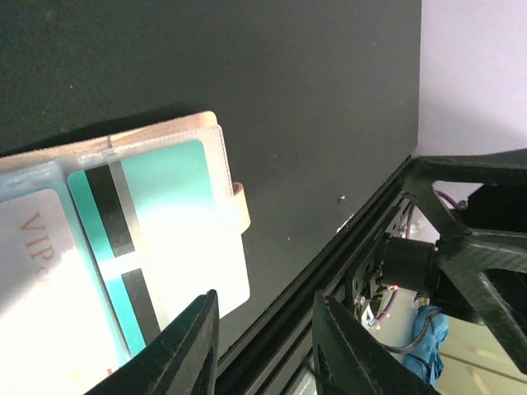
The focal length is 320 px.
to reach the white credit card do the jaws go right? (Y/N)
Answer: N
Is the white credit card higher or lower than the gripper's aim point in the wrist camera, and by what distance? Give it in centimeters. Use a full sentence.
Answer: The up/down offset of the white credit card from the tool axis, in the gripper's frame, is 2.1 centimeters down.
